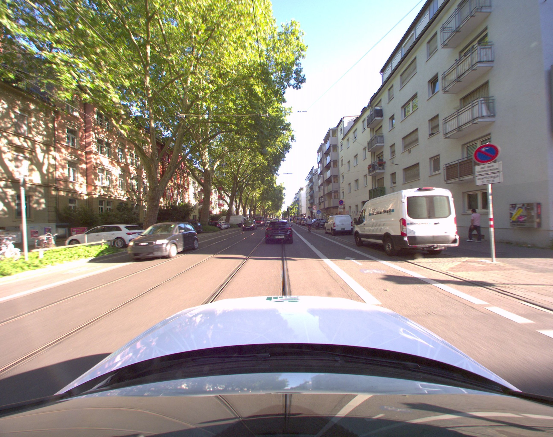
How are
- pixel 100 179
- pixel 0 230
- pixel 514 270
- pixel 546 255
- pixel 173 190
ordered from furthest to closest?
pixel 173 190 > pixel 100 179 > pixel 0 230 > pixel 546 255 > pixel 514 270

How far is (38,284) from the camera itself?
220 inches

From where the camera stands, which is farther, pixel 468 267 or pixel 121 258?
pixel 121 258

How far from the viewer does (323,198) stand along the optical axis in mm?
50387

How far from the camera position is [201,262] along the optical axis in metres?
7.69

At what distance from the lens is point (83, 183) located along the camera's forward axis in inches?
881

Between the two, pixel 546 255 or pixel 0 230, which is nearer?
pixel 546 255

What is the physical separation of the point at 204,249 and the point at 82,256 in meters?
4.87

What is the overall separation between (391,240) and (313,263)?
3.52 metres

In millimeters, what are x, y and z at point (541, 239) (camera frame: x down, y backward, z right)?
(920, -8557, 10784)

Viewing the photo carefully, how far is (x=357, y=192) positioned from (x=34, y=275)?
2923 centimetres

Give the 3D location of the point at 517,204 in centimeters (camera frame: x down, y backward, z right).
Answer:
(-55, -909, 1042)

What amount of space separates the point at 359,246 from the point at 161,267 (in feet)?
31.0

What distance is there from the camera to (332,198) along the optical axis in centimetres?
3723

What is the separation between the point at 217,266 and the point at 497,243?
12.6 meters

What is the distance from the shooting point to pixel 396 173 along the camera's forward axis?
1939cm

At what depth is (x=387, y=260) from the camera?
23.9ft

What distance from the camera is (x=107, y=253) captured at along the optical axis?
1008 cm

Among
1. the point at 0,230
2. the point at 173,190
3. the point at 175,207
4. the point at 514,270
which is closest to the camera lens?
the point at 514,270

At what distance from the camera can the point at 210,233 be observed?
25.9 m

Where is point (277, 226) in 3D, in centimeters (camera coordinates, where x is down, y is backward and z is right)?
(56, -1221, -18)

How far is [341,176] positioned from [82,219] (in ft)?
114

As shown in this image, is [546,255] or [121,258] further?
[121,258]
